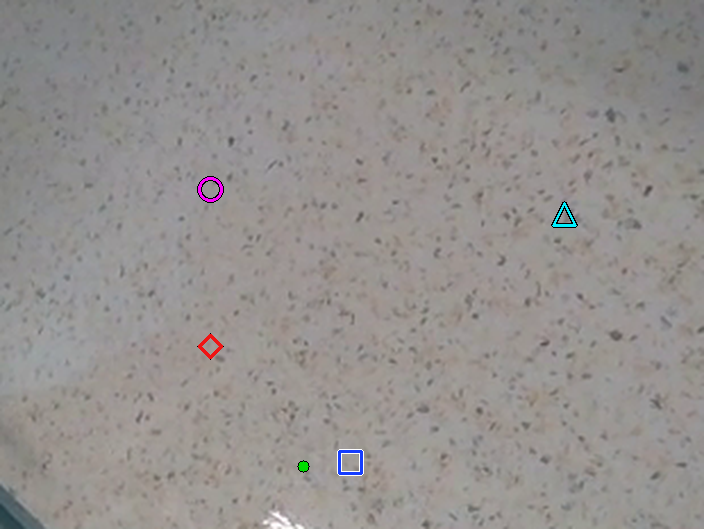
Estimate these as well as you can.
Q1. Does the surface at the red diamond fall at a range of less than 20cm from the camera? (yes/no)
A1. no

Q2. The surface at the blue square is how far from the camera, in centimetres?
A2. 32.7cm

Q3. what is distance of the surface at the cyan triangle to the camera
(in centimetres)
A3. 30.9cm

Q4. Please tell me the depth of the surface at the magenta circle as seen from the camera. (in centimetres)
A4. 37.9cm

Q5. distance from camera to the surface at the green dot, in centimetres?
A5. 33.6cm

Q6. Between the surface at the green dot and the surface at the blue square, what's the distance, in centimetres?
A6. 2.0cm

